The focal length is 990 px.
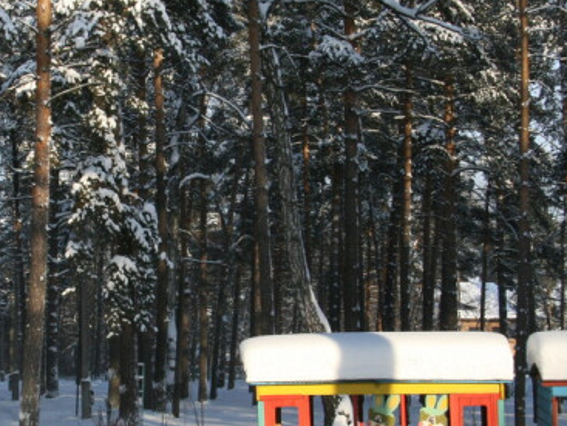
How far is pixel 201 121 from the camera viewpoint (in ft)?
94.8

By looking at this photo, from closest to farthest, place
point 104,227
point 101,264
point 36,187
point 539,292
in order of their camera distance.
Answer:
point 36,187 → point 104,227 → point 101,264 → point 539,292

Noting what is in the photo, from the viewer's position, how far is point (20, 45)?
19.2m

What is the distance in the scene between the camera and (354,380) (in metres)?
10.4

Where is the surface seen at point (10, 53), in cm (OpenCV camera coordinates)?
(-559, -327, 1984)

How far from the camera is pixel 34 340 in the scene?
18.0 m

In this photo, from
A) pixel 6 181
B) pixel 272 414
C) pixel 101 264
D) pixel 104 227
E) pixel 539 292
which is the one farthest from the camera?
pixel 539 292

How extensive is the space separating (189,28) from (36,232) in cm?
575

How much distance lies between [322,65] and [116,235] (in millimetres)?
5866

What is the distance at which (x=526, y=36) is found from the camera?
2350 cm

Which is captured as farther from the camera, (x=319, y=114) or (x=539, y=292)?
(x=539, y=292)

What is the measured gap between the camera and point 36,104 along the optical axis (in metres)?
18.4

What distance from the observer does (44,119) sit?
59.2 ft

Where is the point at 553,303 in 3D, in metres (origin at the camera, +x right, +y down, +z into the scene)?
(16.70, 5.65, 62.91)

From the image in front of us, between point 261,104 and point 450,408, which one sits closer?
point 450,408

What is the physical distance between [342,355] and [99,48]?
11.5m

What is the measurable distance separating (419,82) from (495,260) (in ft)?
43.6

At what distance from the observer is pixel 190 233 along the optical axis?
30375mm

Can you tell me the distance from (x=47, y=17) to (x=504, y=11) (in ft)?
42.6

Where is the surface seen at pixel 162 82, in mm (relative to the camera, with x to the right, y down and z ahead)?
(-3270, -3532, 26608)

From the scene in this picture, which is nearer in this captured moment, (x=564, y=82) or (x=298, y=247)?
(x=298, y=247)

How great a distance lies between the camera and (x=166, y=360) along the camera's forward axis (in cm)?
3051

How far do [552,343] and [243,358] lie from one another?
3.33 m
